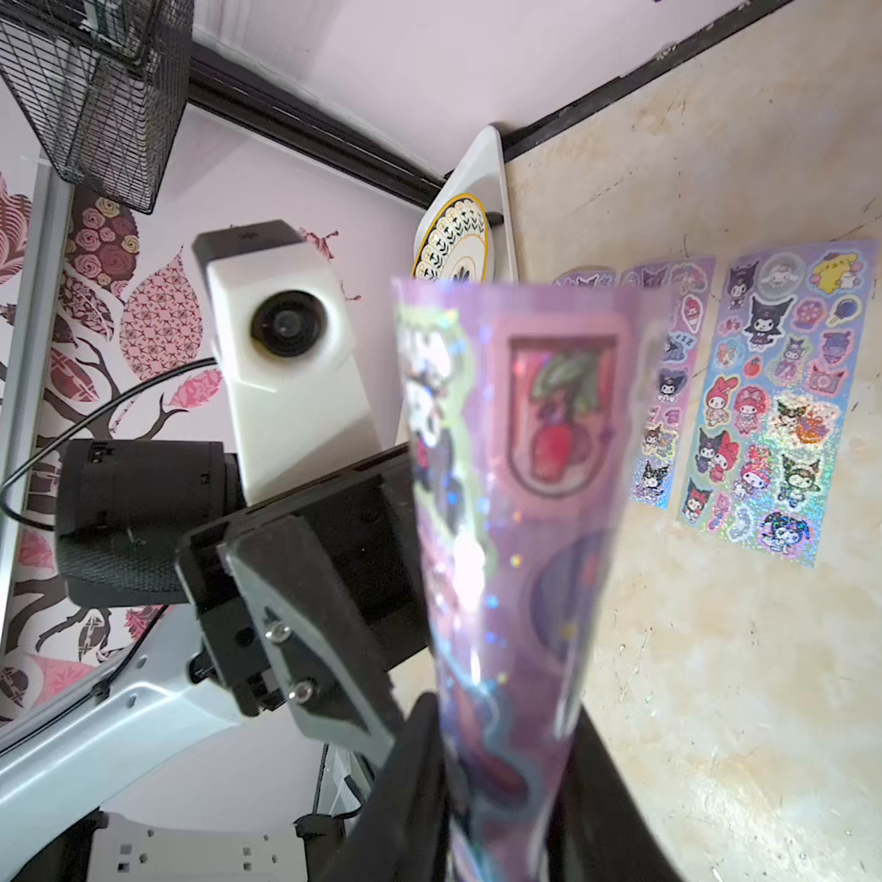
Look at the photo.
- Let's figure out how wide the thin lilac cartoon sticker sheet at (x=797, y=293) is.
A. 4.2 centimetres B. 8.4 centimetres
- B.
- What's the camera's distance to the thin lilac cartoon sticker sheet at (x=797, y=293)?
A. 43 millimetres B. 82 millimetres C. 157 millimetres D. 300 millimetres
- D.
